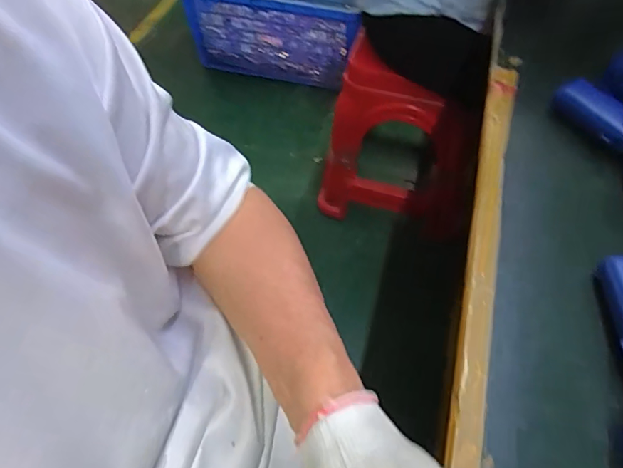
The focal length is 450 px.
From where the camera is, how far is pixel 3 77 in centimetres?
19.2

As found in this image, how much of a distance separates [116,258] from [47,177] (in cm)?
6.6

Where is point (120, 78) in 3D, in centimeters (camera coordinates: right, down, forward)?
(-10.1, -8.5, 24.8)

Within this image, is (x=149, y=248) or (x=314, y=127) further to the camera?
(x=314, y=127)

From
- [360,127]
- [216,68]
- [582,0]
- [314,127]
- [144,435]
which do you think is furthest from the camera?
[216,68]

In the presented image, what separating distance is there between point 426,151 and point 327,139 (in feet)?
0.979

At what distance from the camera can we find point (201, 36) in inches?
59.67

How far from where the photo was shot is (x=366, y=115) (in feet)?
3.120

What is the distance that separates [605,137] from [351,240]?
32.45 inches

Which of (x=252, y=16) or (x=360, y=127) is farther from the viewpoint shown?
(x=252, y=16)

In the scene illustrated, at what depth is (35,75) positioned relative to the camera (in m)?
0.203

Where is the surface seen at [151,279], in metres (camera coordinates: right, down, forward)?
(-0.099, 0.027, 0.305)

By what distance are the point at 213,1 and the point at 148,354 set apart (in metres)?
1.382

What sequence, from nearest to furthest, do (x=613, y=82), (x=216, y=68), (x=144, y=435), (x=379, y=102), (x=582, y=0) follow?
(x=144, y=435) → (x=613, y=82) → (x=582, y=0) → (x=379, y=102) → (x=216, y=68)

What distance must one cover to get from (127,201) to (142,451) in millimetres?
144

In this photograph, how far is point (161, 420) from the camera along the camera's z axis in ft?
1.000

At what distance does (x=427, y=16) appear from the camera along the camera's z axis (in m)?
0.692

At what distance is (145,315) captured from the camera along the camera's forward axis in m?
0.299

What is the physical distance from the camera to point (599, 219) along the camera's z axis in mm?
368

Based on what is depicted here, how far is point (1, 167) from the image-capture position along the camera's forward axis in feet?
0.644

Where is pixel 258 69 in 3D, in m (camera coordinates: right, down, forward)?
(-0.175, -0.567, 1.516)

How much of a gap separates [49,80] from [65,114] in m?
0.016
